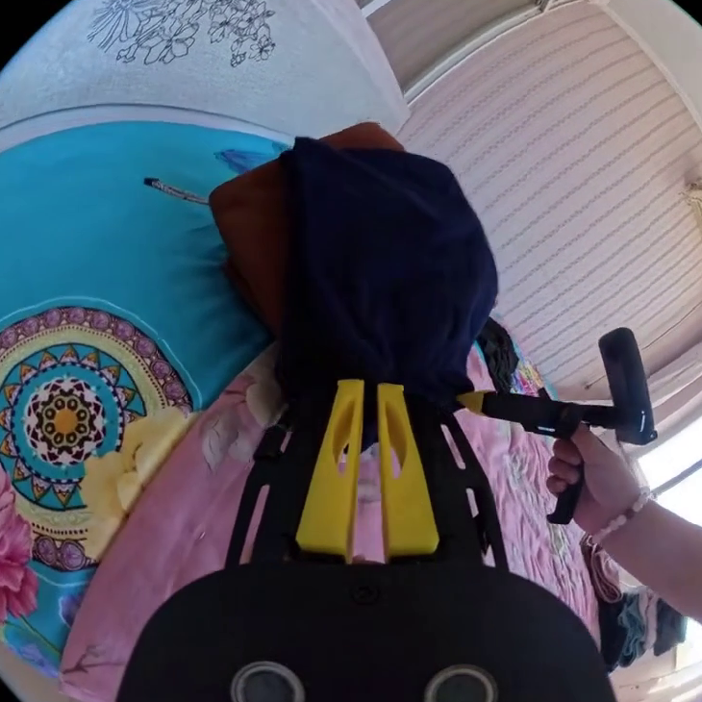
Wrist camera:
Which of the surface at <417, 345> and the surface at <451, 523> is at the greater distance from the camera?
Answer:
The surface at <417, 345>
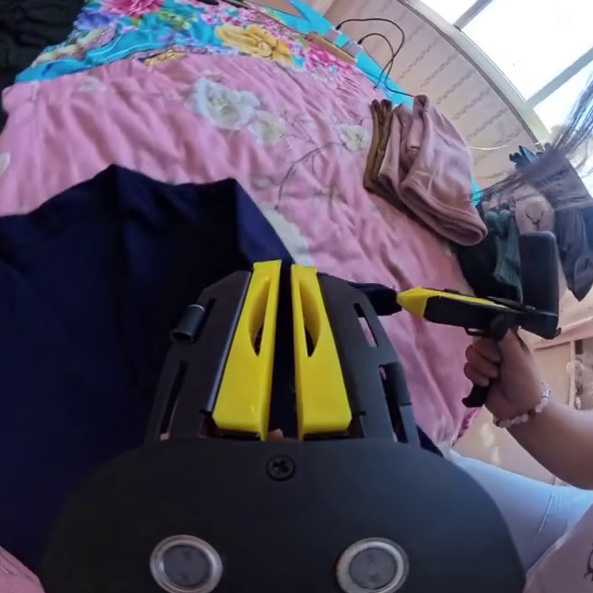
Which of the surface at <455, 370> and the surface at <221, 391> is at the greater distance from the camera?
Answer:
The surface at <455, 370>
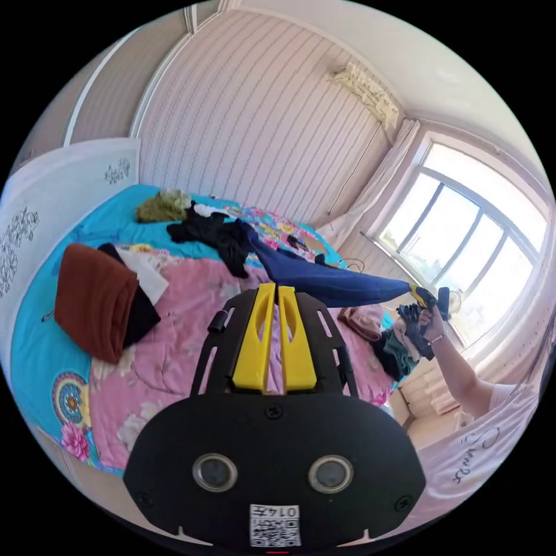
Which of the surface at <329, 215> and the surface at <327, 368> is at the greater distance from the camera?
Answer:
The surface at <329, 215>
